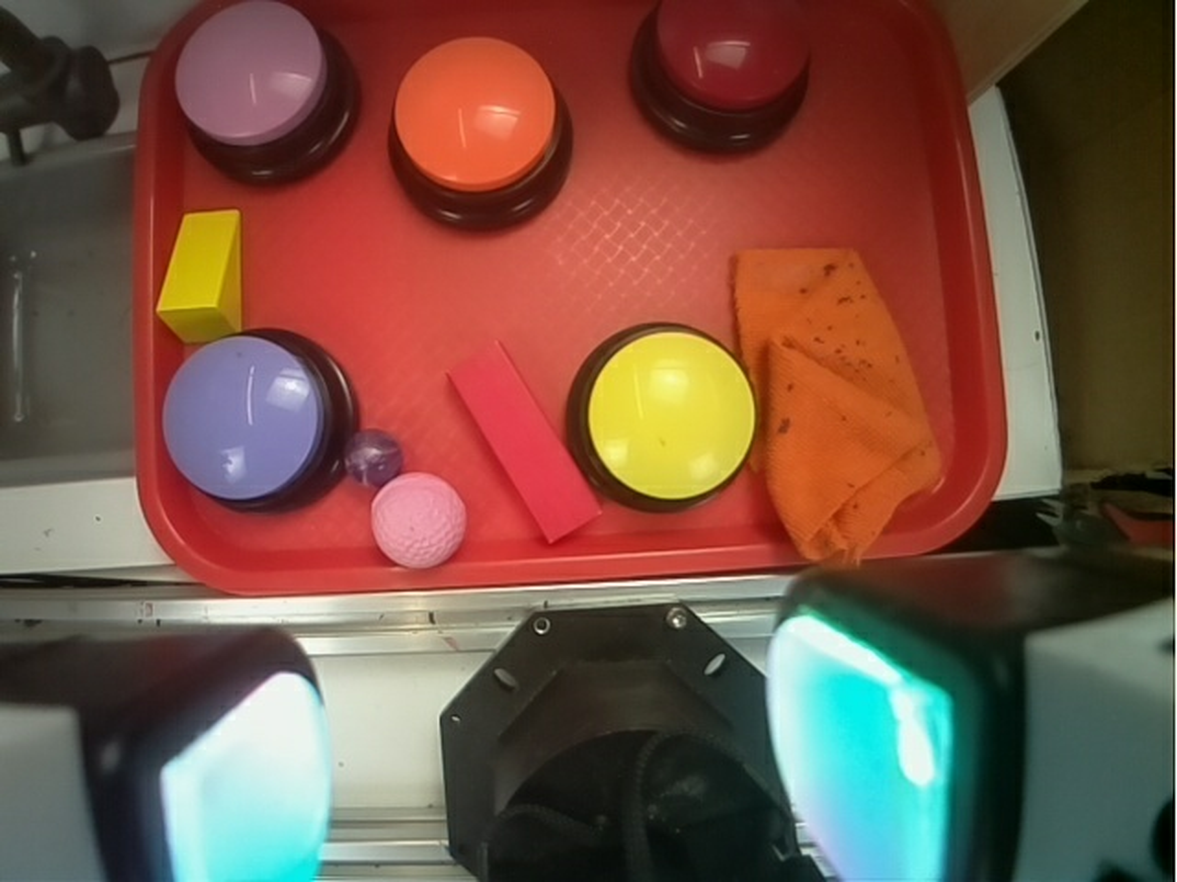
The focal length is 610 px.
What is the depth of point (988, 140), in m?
0.301
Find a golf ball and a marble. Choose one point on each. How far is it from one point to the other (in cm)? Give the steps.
Golf ball: at (418, 520), depth ~ 24.9 cm
Marble: at (372, 456), depth ~ 25.8 cm
Difference across the image ~ 3.4 cm
Depth difference = 25.8 - 24.9 = 0.9 cm
Straight-line distance = sqrt(difference across the image**2 + depth difference**2) = sqrt(3.4**2 + 0.9**2) = 3.5 cm
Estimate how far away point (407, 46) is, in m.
0.296
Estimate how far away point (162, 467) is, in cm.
26.9
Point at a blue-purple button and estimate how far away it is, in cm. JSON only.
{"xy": [247, 418], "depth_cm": 24.7}
